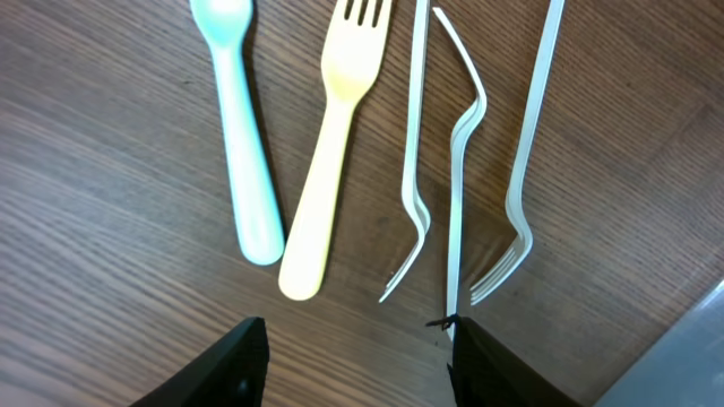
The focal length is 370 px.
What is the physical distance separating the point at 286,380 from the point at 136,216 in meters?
0.126

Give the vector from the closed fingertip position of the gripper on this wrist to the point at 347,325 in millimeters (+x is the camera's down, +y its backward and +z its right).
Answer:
(35, -113, -8)

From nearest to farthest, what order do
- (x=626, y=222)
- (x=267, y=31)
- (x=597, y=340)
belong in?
(x=267, y=31) < (x=626, y=222) < (x=597, y=340)

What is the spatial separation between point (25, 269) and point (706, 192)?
0.361m

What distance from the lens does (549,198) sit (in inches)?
7.52

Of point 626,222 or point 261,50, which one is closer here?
point 261,50

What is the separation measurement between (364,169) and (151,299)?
0.446 feet

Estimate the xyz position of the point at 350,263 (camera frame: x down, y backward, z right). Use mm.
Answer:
(32, -197, -7)

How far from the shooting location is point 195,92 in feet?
0.549

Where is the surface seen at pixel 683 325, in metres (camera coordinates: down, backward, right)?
(0.071, -0.214, 0.188)

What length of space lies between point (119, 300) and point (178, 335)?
36 millimetres

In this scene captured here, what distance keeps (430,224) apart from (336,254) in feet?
0.171

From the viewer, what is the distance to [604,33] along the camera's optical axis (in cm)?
16.7

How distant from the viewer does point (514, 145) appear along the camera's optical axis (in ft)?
0.595

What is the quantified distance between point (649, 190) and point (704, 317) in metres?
0.089

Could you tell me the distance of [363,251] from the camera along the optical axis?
0.195 m

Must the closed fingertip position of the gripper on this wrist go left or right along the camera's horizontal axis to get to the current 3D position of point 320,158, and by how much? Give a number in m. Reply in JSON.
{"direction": "left", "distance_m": 0.019}

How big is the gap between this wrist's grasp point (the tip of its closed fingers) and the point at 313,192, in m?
0.096

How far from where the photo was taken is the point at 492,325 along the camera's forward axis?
21.3 centimetres

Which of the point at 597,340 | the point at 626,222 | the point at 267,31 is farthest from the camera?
the point at 597,340

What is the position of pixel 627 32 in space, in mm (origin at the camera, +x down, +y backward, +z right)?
(-80, -168, 122)

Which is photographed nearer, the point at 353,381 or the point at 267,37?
the point at 267,37

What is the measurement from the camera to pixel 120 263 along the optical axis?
19.1cm

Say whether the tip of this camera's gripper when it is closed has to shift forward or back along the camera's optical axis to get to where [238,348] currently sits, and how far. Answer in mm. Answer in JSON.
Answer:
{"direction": "back", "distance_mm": 21}

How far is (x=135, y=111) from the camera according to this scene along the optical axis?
169 millimetres

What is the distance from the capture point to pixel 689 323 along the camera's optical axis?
0.213 meters

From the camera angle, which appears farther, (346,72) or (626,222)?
(626,222)
